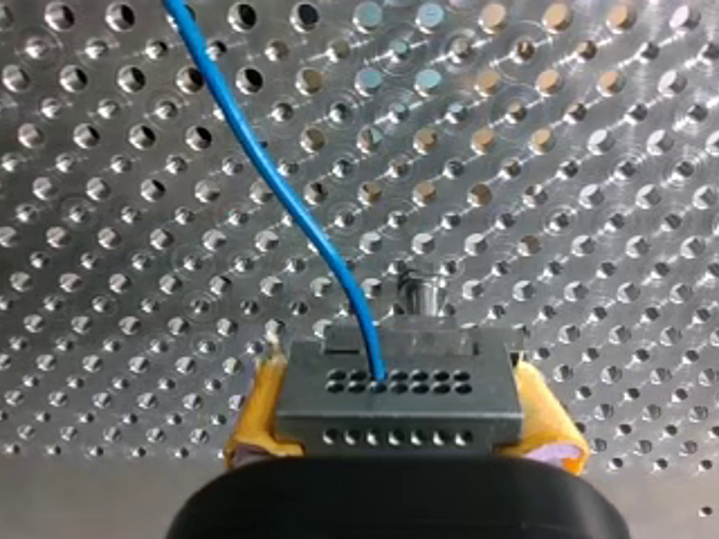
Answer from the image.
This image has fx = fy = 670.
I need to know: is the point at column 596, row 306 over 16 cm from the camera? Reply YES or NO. YES
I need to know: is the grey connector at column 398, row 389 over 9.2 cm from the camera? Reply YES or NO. YES
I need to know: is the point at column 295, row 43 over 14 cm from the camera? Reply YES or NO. YES
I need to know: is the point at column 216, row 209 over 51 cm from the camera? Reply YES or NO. NO
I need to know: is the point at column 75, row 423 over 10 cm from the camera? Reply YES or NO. YES
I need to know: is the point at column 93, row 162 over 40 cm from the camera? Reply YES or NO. NO
